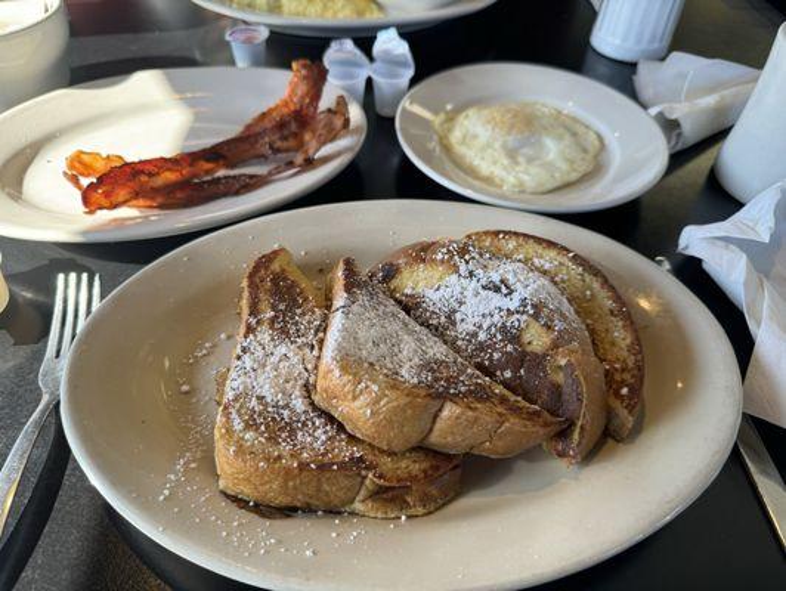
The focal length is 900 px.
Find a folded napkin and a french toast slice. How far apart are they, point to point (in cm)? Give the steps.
Folded napkin: at (754, 290), depth ≈ 47.1 cm
French toast slice: at (300, 430), depth ≈ 40.0 cm
Gap in the image plane ≈ 23.9 cm
Depth gap = 47.1 − 40.0 = 7.1 cm
Distance = √(gap in the image plane² + depth gap²) = √(23.9² + 7.1²) = 24.9 cm
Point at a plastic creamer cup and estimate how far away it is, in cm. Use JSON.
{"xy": [390, 71], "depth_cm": 61.3}
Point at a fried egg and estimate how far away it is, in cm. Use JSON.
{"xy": [519, 145], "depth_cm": 57.6}
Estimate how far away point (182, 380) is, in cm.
43.9
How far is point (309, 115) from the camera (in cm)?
56.7
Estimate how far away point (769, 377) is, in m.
0.443
